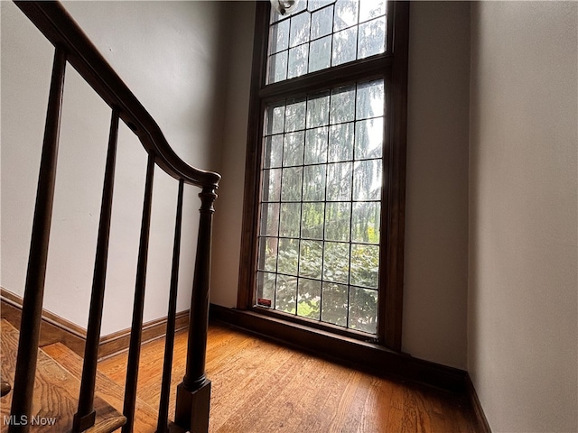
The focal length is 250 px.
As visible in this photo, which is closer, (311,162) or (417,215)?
(417,215)

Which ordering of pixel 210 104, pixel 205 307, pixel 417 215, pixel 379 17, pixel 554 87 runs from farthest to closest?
pixel 210 104 > pixel 379 17 > pixel 417 215 > pixel 205 307 > pixel 554 87

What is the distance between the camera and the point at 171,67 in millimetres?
2018

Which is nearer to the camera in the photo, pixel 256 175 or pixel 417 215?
pixel 417 215

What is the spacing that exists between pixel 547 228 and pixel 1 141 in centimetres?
216

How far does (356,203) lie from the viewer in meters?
1.86

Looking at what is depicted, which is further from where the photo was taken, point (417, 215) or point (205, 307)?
point (417, 215)

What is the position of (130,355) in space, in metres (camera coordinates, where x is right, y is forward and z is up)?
(-0.45, 0.71, -0.40)

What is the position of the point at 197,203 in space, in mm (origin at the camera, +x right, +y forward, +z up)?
(-814, 2213, 116)

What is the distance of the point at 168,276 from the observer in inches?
78.3

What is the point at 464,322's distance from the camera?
1.44 metres

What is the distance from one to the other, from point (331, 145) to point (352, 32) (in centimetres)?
92

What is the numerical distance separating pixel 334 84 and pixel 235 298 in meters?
2.00

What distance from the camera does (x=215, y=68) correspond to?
2410mm

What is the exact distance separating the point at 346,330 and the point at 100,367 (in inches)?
61.4

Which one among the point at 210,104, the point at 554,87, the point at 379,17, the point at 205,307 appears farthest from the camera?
the point at 210,104

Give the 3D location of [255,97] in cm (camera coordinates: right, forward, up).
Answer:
(-32, 232, 111)

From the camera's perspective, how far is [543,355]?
644 millimetres

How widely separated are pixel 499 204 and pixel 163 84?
7.50 ft

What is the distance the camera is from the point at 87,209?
4.93 feet

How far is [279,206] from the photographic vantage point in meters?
2.20

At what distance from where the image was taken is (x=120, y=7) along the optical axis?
1671 mm

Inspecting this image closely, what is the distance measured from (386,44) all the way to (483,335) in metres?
1.94
